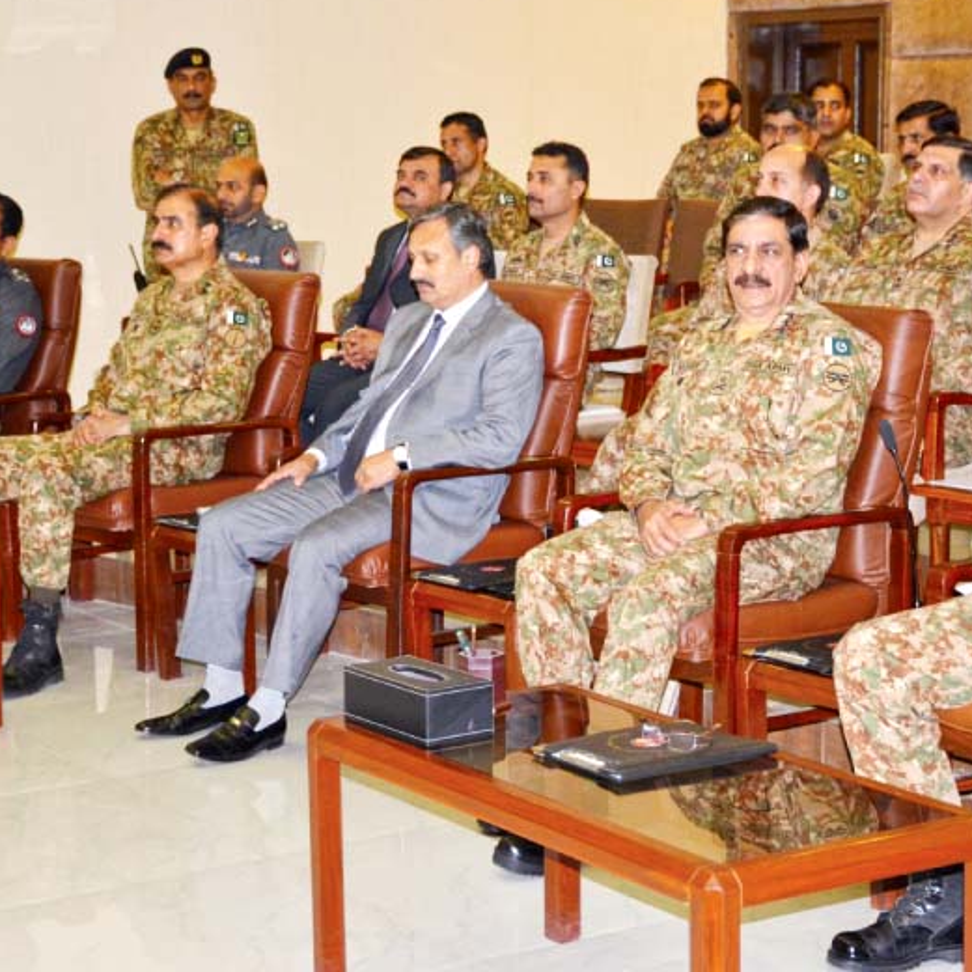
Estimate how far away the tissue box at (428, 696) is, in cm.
284.2
